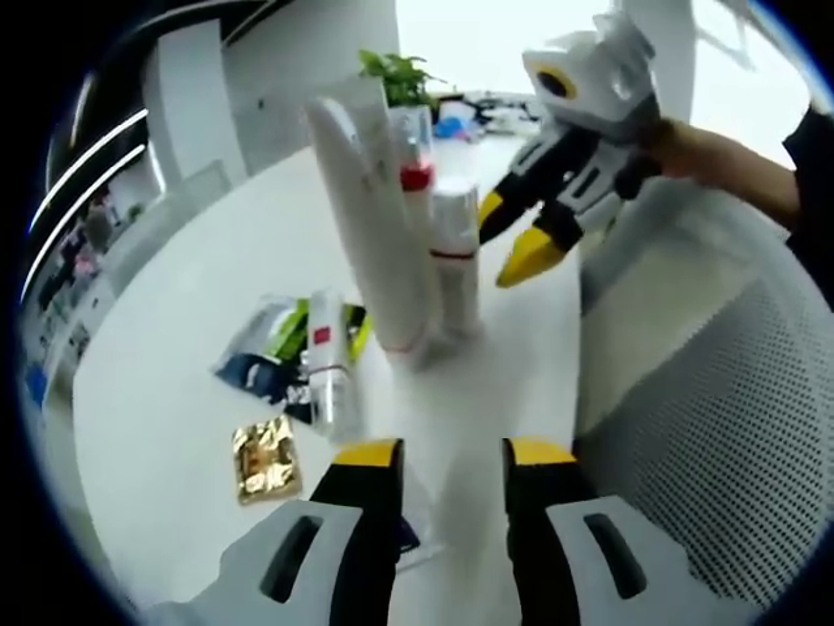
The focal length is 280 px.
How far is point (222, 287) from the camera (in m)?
0.303
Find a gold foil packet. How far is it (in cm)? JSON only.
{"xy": [265, 449], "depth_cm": 16.0}
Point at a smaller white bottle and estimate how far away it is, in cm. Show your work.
Location: (456, 244)
Endpoints: (432, 257), (477, 257)
Size in the image = 477 - 432 = 45 px
Actual size ≈ 2.7 cm
Depth = focal length · actual size / size in the image = 280 · 2.7 / 45 = 16.8 cm
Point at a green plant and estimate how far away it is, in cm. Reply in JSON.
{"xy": [412, 88], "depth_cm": 68.3}
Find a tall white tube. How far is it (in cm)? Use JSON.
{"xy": [352, 131], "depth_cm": 8.3}
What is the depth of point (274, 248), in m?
0.351
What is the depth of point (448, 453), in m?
0.161
